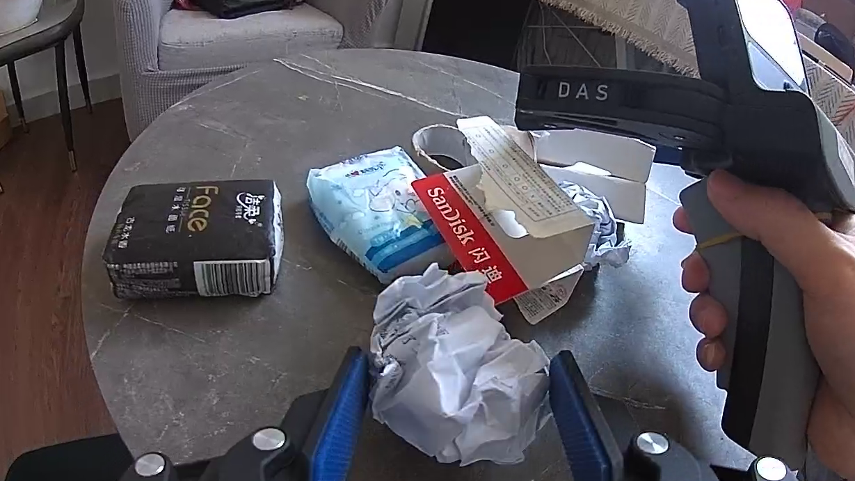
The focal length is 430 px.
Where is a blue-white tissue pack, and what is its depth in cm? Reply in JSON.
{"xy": [366, 207], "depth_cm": 18.4}
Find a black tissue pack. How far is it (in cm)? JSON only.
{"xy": [209, 239], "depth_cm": 14.0}
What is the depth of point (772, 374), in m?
0.120
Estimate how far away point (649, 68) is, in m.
1.118
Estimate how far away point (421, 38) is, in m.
1.469
